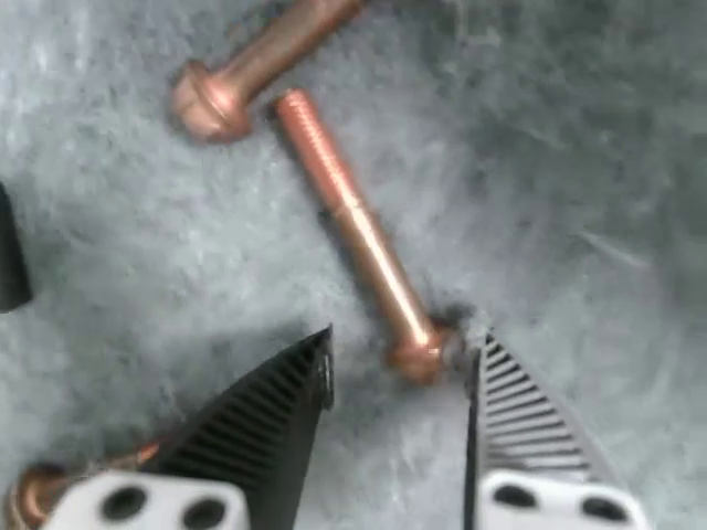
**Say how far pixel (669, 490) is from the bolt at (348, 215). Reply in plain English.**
As the crow flies, pixel (669, 490) to the bolt at (348, 215) is 4.4 in.

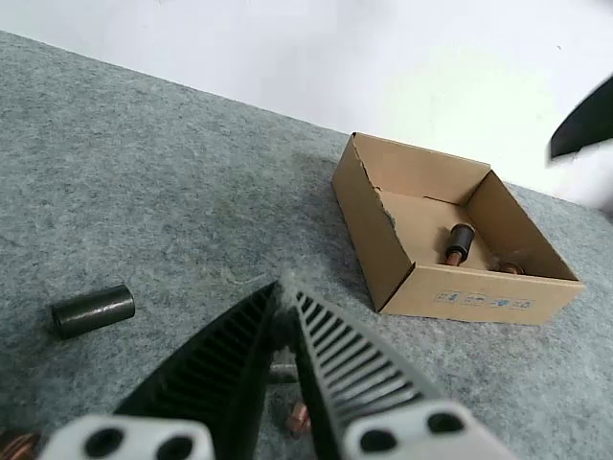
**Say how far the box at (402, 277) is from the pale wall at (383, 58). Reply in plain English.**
As the crow flies, the box at (402, 277) to the pale wall at (383, 58) is 10.3 in.

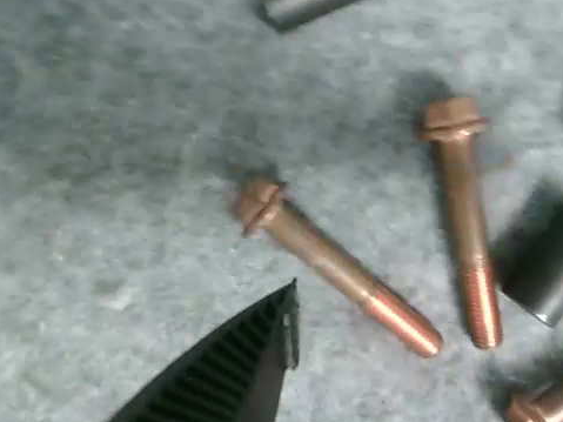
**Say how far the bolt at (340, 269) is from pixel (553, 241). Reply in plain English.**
As the crow flies, the bolt at (340, 269) to pixel (553, 241) is 2.3 in.

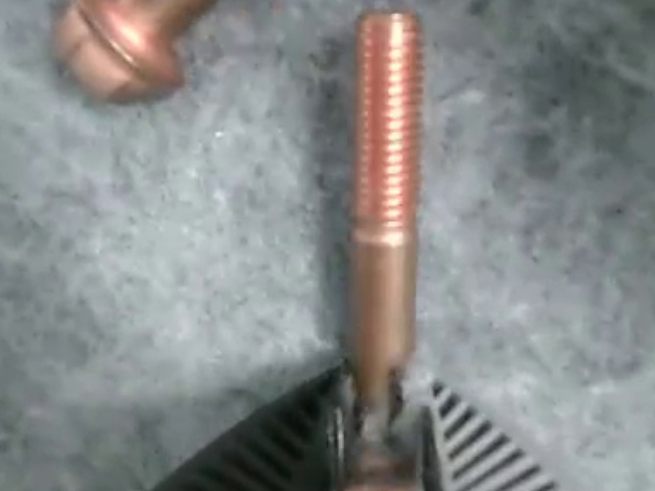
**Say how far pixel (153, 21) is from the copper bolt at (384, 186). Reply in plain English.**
As the crow flies, pixel (153, 21) to the copper bolt at (384, 186) is 1.6 in.

